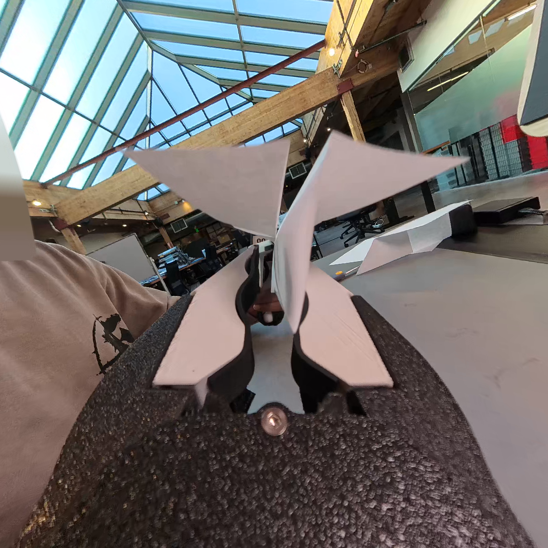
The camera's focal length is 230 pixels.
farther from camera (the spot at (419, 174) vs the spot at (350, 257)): spot at (350, 257)
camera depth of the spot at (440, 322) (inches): 10.3
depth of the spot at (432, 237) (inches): 19.1
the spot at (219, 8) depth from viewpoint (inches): 182.3
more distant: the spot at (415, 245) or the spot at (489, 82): spot at (489, 82)
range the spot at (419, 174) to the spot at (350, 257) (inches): 24.2
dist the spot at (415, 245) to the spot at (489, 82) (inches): 203.4
